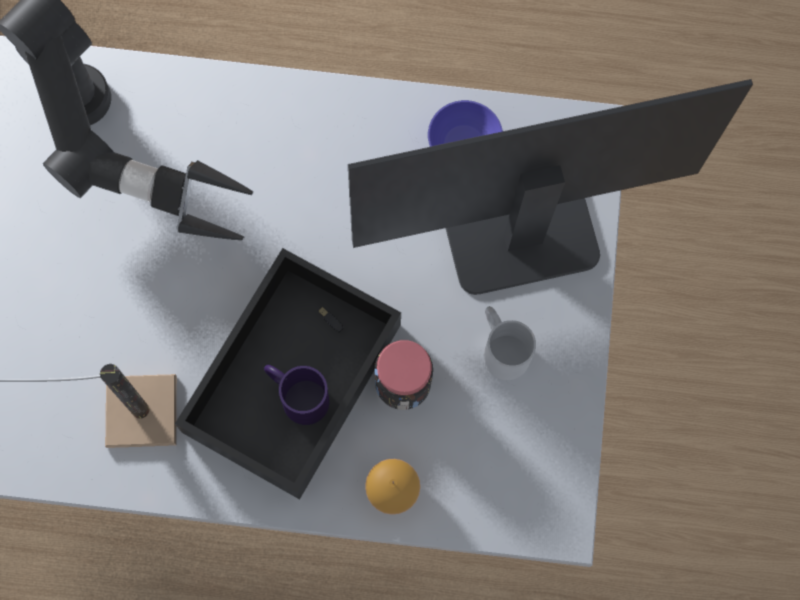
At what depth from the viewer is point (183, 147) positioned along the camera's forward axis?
2207 millimetres

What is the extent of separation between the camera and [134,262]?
7.077 feet

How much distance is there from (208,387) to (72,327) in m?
0.24

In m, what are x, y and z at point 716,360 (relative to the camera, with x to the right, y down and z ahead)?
(0.676, 0.129, 3.045)

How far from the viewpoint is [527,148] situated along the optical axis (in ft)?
5.98

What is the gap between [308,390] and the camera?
2102 mm

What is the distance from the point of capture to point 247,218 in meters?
2.18

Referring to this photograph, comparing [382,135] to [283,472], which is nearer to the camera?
[283,472]

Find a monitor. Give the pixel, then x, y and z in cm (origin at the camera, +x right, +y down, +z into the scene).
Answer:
(535,184), at (18.1, -15.4, 190.2)

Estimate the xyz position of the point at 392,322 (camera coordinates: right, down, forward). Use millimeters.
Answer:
(-11, 33, 2061)

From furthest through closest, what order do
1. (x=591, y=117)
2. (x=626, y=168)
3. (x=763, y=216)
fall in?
(x=763, y=216)
(x=626, y=168)
(x=591, y=117)

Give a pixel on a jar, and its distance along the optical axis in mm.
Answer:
(403, 375), 2002 mm

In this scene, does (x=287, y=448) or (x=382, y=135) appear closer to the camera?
(x=287, y=448)

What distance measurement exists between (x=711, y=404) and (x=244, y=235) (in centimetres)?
127.4

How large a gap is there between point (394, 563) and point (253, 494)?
0.92m

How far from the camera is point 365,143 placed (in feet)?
7.26

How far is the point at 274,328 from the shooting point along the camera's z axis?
6.988 ft

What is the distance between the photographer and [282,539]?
9.615 ft

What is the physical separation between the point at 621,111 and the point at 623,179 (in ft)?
0.91
